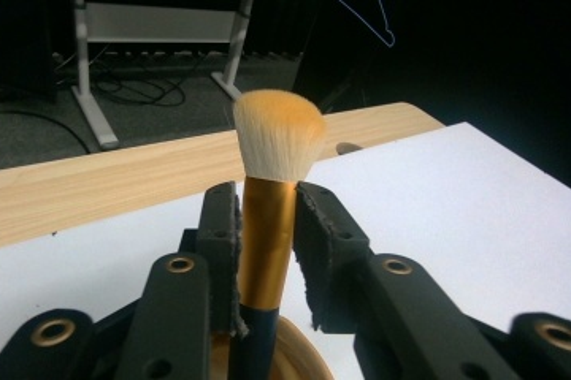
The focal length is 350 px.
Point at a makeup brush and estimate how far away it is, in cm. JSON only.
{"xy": [279, 122], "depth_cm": 9.1}
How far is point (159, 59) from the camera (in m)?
1.90
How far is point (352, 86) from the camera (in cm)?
151.6
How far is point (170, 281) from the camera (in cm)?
6.6
